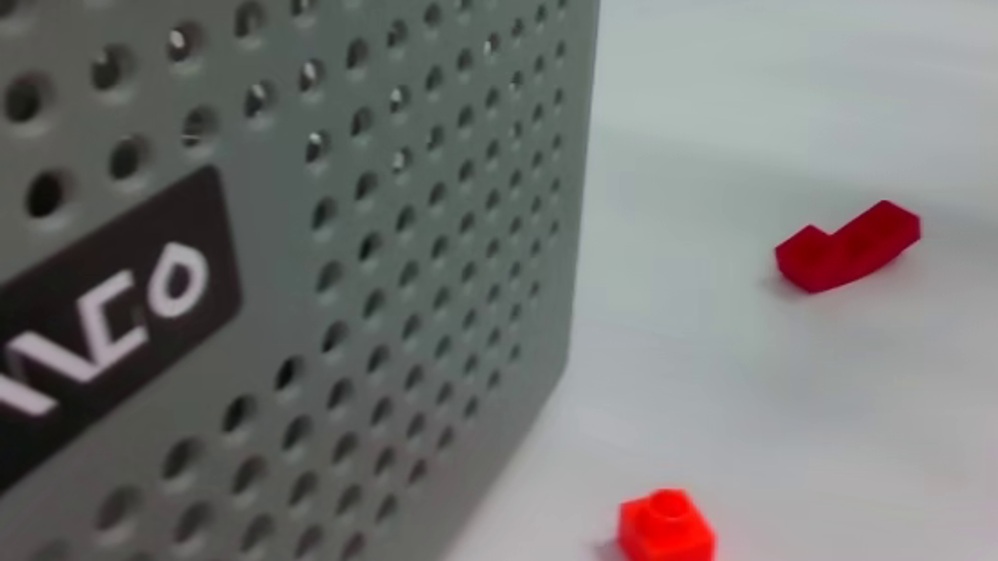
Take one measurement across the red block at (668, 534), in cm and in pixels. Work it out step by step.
True span ≈ 1.9 cm
Edge pixels: (621, 547), (707, 525)
Span in pixels = √((707 − 621)² + (547 − 525)²) = 89 px
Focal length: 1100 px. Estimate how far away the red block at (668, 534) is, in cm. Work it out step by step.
Depth = focal length × true span / span in pixels = 1100 × 1.9 / 89 = 23.5 cm
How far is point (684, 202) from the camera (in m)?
0.389
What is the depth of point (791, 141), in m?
0.441
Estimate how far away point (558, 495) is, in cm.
25.2
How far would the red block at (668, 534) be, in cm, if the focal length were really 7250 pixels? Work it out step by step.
Depth = focal length × true span / span in pixels = 7250 × 1.9 / 89 = 154.8 cm
